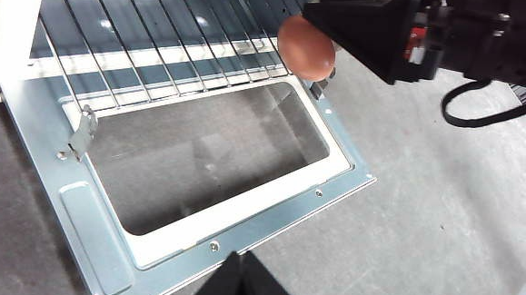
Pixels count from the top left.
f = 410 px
Along its longest axis, the egg measures 6 centimetres.
The egg measures 4 centimetres across.
Along the camera's viewing axis, the door is 30 centimetres out.
From the viewpoint of this photo, the egg is 32 centimetres away.
